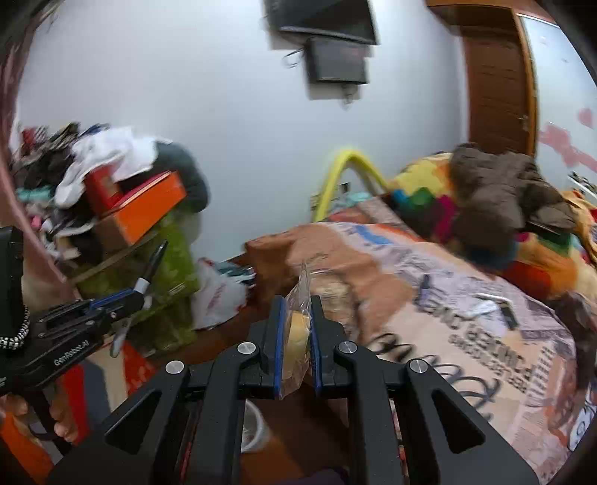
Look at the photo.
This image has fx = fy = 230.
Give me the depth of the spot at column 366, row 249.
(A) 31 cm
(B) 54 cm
B
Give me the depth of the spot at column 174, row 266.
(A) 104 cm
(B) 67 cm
B
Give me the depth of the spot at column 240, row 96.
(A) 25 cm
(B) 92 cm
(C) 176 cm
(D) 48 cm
B
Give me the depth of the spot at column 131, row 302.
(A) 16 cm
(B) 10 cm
A
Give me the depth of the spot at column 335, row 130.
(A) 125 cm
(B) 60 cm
A
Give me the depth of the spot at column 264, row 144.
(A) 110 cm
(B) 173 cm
A
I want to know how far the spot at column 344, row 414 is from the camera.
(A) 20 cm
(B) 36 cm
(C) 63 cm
B
